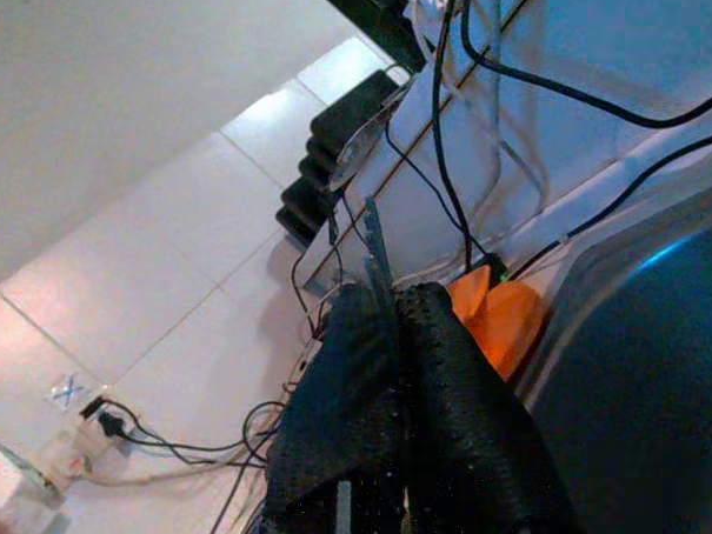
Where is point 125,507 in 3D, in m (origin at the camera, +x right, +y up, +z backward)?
(-0.394, -0.410, -0.804)

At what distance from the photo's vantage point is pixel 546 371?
0.36 metres

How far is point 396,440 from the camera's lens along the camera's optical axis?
0.06 m

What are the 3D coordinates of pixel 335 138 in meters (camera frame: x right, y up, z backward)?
(-0.031, 0.199, -0.729)

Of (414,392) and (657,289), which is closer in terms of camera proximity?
(414,392)

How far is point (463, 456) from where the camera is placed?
58 mm

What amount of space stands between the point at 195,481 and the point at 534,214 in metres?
0.73

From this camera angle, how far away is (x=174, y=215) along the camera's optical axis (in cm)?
100.4

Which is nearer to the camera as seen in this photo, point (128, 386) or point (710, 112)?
point (710, 112)

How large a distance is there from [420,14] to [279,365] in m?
0.71

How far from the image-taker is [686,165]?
1.266 ft

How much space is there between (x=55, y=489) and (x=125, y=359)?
23.0cm

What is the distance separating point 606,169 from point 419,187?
22.3 centimetres

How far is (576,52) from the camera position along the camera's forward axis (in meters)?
0.37

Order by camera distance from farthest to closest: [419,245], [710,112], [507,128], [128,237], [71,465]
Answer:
[128,237] > [71,465] > [419,245] > [507,128] > [710,112]

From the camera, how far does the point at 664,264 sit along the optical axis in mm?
345

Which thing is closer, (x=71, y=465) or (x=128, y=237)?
(x=71, y=465)

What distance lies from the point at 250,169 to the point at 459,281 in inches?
28.41

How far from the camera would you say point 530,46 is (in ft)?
1.29

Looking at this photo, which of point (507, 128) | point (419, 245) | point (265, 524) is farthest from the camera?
point (419, 245)

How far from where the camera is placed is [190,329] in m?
0.94

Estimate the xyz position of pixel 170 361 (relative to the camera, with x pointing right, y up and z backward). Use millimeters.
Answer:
(-356, -181, -904)

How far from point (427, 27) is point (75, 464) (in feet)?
2.83
